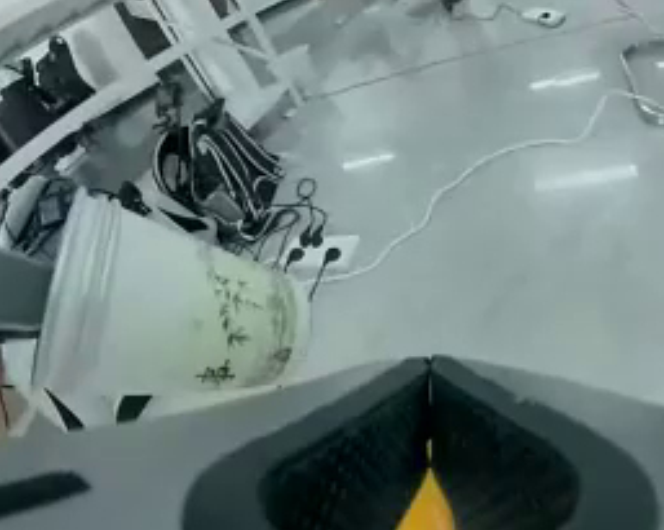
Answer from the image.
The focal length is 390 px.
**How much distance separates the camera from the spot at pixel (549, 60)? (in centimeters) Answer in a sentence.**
Relative to the camera, the spot at pixel (549, 60) sits at a depth of 116.9 centimeters.

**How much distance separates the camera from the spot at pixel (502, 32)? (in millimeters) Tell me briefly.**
The spot at pixel (502, 32) sits 1553 millimeters from the camera.

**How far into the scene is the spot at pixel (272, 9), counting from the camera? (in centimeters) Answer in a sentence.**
Looking through the camera, the spot at pixel (272, 9) is about 509.9 centimeters away.

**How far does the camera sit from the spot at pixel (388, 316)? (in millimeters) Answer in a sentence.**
Seen from the camera, the spot at pixel (388, 316) lies at a depth of 832 millimeters.

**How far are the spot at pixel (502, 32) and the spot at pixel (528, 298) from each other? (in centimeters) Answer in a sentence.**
Measured point to point, the spot at pixel (502, 32) and the spot at pixel (528, 298) are 156.5 centimeters apart.

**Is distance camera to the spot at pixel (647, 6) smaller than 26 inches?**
No

